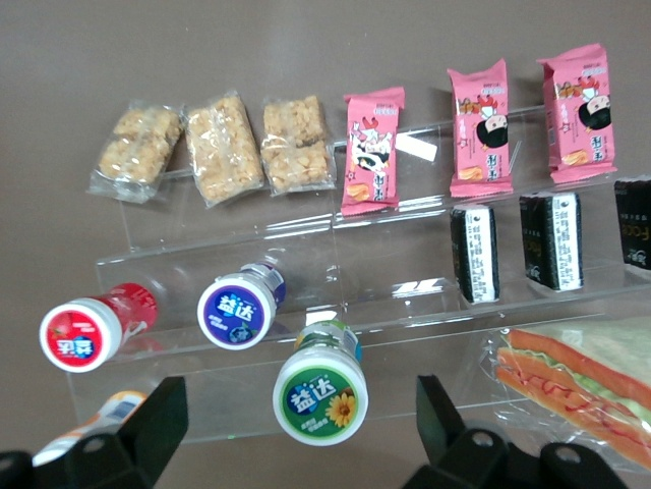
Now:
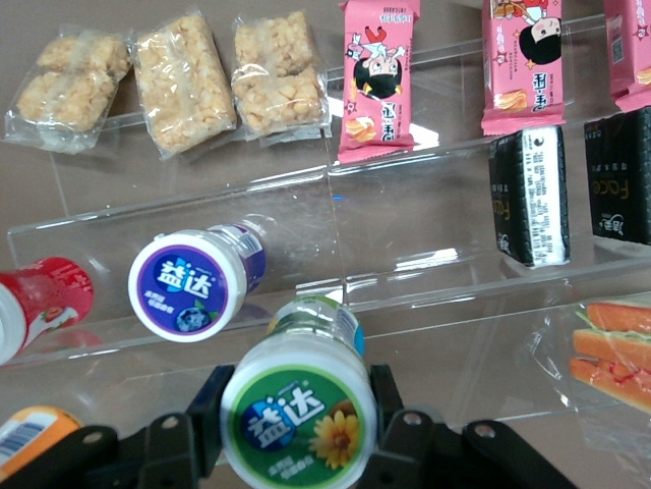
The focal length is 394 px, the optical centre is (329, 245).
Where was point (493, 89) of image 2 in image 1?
[457, 165]
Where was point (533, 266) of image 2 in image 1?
[473, 302]
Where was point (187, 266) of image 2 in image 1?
[238, 299]
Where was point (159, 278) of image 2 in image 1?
[218, 307]
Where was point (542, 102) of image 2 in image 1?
[494, 175]
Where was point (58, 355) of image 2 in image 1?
[137, 355]
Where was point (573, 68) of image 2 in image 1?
[526, 141]
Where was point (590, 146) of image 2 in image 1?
[522, 214]
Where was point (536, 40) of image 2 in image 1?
[489, 130]
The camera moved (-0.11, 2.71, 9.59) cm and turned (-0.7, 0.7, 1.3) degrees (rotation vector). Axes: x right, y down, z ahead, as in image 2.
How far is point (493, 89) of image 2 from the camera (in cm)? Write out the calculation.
Same point in image 1: (457, 165)
Lens distortion: small
With the camera's turn undone = (457, 165) rotated by (0.7, -0.7, -1.3) degrees = (450, 157)
Parallax in y = 157 - 89 = 68 px
Pixels from centre = 157 - 245 = -88 px
Depth = (focal length * move down - pixels from centre * move ahead) / parallax = (394 * 2.71 - (-88) * 9.59) / 68 = (1067.74 - (-843.92)) / 68 = 1911.66 / 68 = 28.1 cm
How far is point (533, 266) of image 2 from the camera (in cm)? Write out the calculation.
Same point in image 1: (473, 302)
Lens distortion: small
With the camera's turn undone = (473, 302) rotated by (0.7, -0.7, -1.3) degrees = (469, 294)
Parallax in x = 469 - 533 = -64 px
Pixels from centre = 469 - 329 = 140 px
Depth = (focal length * move right - pixels from centre * move ahead) / parallax = (394 * (-0.11) - 140 * 9.59) / (-64) = (-43.34 - 1342.6) / (-64) = -1385.94 / (-64) = 21.7 cm
